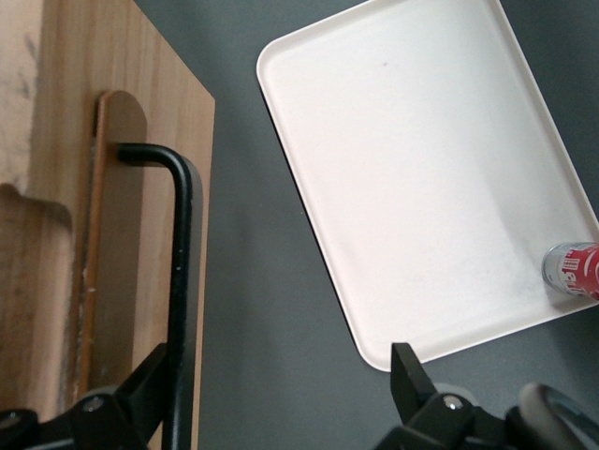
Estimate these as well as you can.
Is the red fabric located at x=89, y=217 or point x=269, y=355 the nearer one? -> red fabric not visible
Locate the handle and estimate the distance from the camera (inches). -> x=180, y=281, 5.2 inches
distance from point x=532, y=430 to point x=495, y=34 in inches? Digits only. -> 16.7
